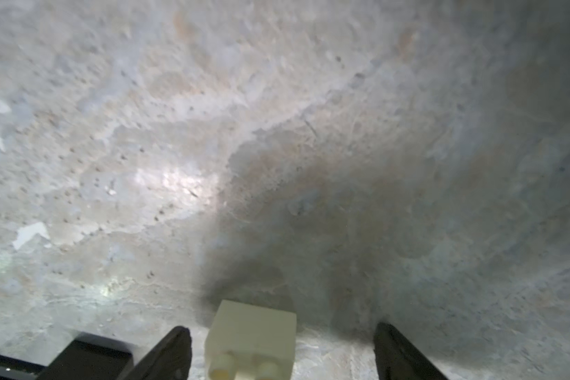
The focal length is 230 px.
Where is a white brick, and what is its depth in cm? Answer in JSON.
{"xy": [251, 356], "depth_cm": 8.0}
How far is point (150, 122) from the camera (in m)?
0.076
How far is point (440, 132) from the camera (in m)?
0.072
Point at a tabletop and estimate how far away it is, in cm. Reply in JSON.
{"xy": [264, 143], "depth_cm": 7.6}
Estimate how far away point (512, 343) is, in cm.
10.3
